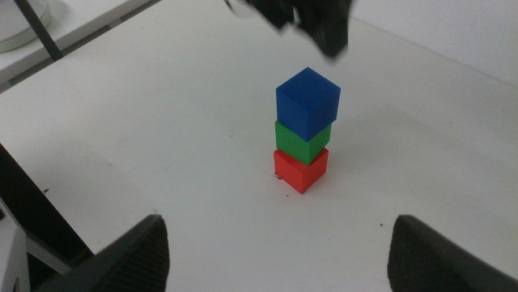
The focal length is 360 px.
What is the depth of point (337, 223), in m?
0.453
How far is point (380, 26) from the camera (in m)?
0.679
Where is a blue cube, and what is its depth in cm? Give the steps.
Location: (308, 93)
Opposite edges: (283, 84), (332, 122)
Apparent span = sqrt((332 - 283)^2 + (122 - 84)^2) = 62 px
Physical span: about 6.9 cm
Depth = focal length * physical span / apparent span = 360 * 6.9 / 62 = 40.1 cm
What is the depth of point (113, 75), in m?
0.649
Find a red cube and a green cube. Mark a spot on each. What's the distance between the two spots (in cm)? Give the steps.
Red cube: pixel (299, 174), depth: about 44.9 cm
Green cube: pixel (303, 150), depth: about 41.9 cm
Offset in the image plane: about 3.0 cm
Depth offset = 44.9 - 41.9 = 3.0 cm
Total distance = sqrt(offset in the image plane^2 + depth offset^2) = sqrt(3.0^2 + 3.0^2) = 4.2 cm
